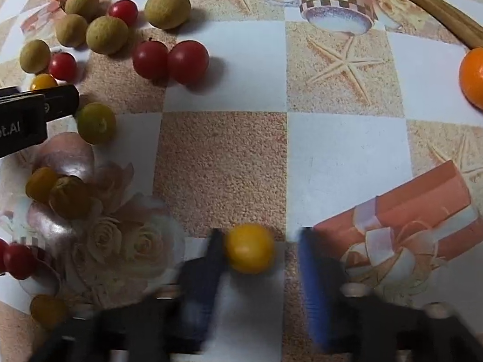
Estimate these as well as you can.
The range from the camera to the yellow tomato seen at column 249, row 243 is 4 inches.
